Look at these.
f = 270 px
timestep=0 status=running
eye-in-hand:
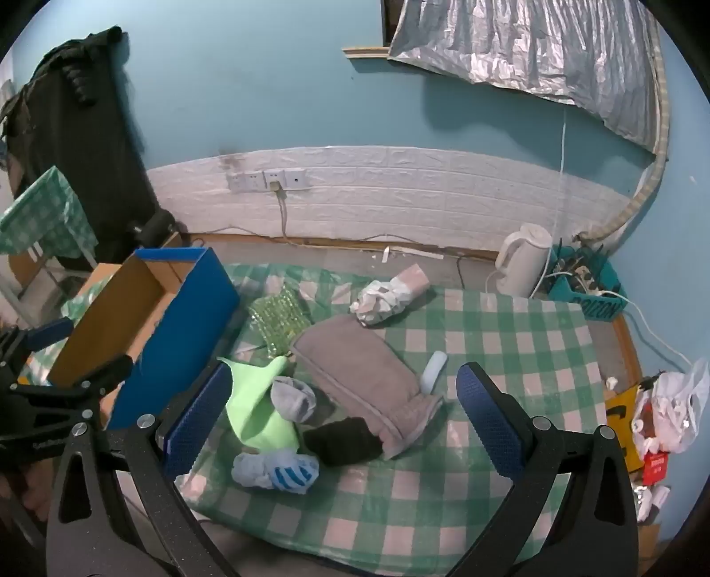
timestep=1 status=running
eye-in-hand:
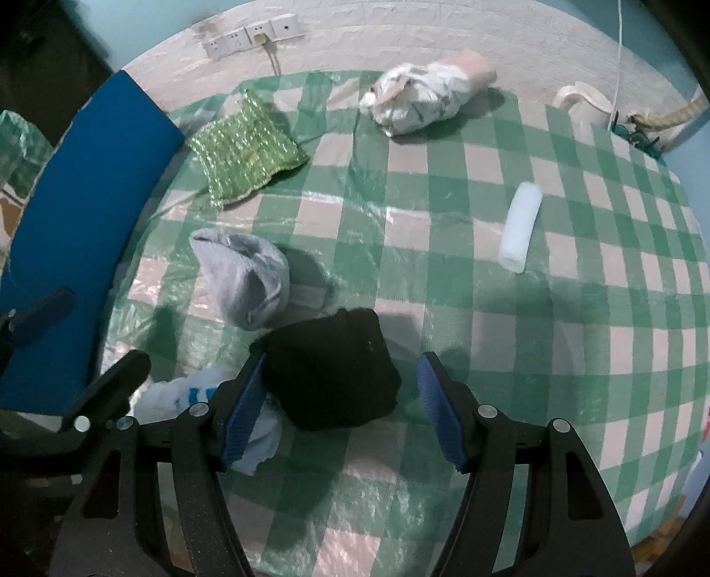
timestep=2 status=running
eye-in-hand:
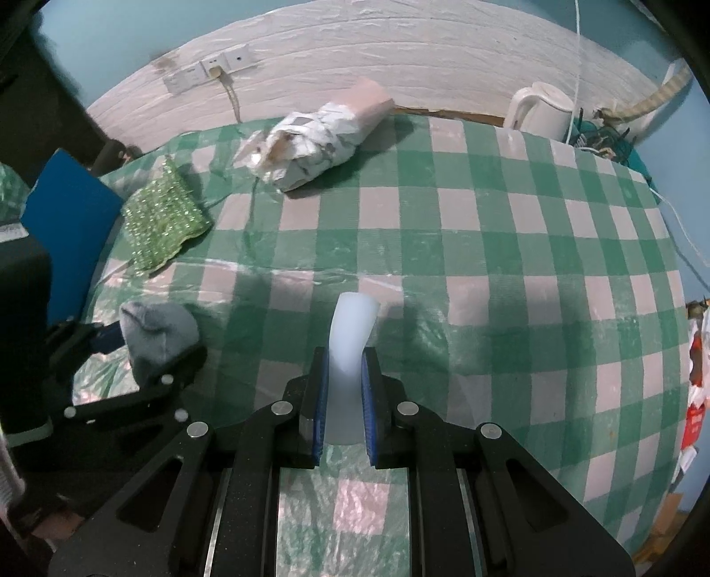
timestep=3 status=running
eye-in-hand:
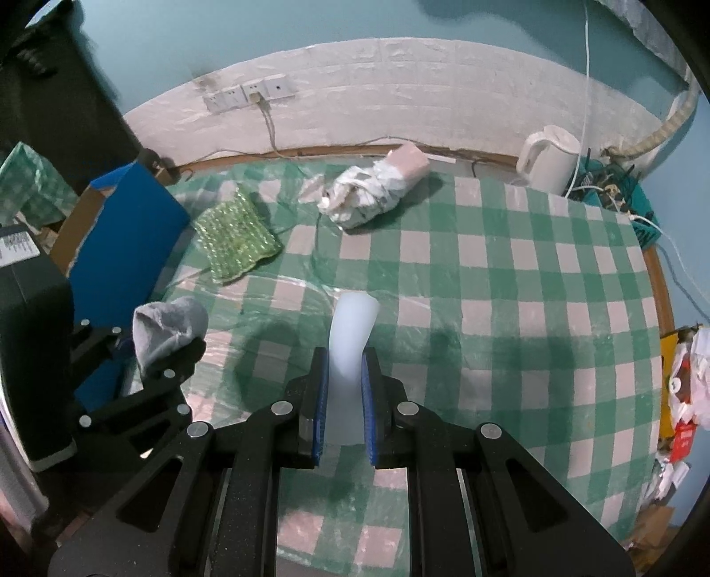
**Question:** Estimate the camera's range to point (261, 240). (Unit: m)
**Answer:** 0.272

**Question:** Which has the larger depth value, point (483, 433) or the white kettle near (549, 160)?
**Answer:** white kettle near (549, 160)

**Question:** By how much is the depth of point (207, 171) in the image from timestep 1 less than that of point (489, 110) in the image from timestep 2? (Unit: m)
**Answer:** 0.431

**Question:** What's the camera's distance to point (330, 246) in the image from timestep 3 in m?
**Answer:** 0.275

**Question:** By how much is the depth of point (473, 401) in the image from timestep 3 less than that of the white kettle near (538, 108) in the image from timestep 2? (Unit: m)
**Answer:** 0.209

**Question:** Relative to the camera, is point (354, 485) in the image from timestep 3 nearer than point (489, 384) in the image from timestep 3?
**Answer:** Yes.

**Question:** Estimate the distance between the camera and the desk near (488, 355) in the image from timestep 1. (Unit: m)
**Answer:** 0.139

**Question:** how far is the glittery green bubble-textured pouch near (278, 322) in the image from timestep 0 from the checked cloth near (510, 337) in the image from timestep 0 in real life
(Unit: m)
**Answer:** 0.350

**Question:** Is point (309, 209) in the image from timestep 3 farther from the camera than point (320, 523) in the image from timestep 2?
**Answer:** Yes.

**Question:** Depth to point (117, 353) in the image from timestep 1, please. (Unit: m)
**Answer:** 0.151

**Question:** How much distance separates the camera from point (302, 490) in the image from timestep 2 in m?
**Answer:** 0.130

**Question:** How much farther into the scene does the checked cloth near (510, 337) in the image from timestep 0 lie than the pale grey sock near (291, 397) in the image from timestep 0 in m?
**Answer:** 0.075

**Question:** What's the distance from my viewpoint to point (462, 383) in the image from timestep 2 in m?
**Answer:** 0.146

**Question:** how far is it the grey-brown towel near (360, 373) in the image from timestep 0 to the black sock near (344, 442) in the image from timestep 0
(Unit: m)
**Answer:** 0.082

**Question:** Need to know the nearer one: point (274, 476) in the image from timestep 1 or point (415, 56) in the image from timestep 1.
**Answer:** point (274, 476) in the image from timestep 1

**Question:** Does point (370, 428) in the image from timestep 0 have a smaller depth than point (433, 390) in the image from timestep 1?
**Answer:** No.

